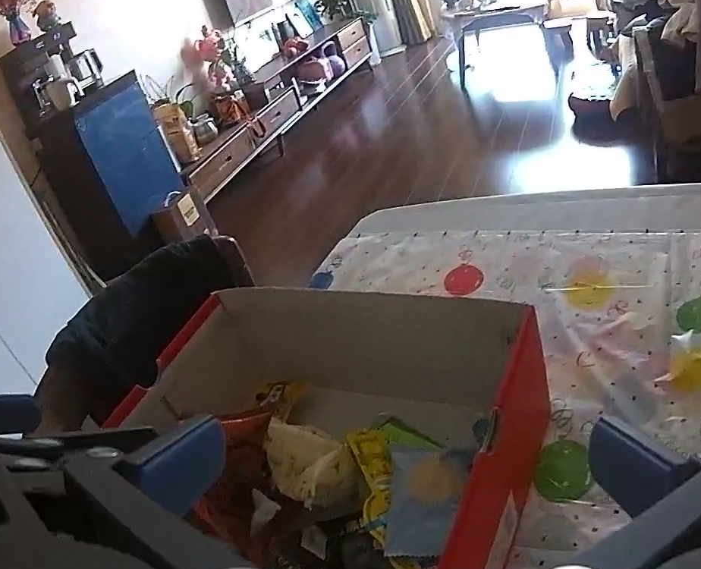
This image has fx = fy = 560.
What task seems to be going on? The gripper seems to be picking up or placing small packets in an open box.
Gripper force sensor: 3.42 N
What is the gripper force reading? The gripper force reading is 3.42 N.
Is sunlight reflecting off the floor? Yes, bright light is reflecting off the floor.
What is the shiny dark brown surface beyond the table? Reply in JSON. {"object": "floor"}
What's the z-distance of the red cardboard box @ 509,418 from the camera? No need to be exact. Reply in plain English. The picture puts the red cardboard box @ 509,418 at a depth of 0.3 m.
